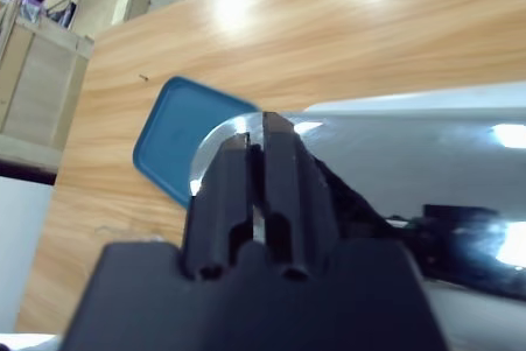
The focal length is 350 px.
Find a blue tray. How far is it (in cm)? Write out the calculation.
Position in the image: (190, 109)
Edges: (149, 179), (216, 91)
Size in the image = √((216 - 149)² + (179 - 91)²) = 111 px
Physical size ≈ 17.6 cm
Depth = focal length · physical size / size in the image = 350 · 17.6 / 111 = 55.5 cm
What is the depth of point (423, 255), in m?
0.100
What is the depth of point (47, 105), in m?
0.966
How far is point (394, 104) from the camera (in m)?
0.130
